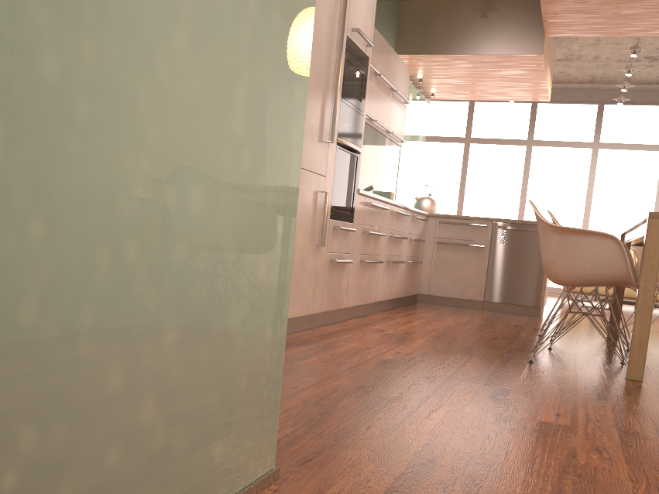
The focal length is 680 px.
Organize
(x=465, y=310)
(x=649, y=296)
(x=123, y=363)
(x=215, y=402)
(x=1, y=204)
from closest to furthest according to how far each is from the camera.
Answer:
(x=1, y=204) < (x=123, y=363) < (x=215, y=402) < (x=649, y=296) < (x=465, y=310)

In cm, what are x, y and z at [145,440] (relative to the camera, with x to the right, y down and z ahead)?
(-27, 29, 99)

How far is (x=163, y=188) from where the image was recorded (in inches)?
38.8

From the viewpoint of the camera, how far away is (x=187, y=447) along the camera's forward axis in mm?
1101

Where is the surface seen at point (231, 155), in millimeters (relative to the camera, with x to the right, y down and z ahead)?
(-165, -153, 1167)

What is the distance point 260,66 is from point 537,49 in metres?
6.59

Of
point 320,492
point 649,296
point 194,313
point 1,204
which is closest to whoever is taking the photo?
point 1,204

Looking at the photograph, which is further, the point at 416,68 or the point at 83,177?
the point at 416,68

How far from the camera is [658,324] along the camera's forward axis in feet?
22.8

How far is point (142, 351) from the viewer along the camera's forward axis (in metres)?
0.96

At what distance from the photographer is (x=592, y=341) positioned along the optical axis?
4796 millimetres

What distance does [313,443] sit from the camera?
5.76ft

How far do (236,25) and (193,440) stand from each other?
0.69 meters

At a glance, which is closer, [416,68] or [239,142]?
[239,142]

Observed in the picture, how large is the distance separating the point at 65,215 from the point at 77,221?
21 mm

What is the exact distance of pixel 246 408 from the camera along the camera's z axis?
130cm

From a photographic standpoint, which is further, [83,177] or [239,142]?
[239,142]

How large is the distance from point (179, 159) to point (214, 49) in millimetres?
194

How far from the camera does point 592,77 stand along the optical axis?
1077 cm

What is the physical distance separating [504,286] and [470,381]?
3857mm

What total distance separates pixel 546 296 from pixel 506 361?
141 inches

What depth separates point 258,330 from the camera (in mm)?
1323

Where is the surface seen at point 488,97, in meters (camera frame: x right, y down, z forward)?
(2.11, -1.97, 9.34)
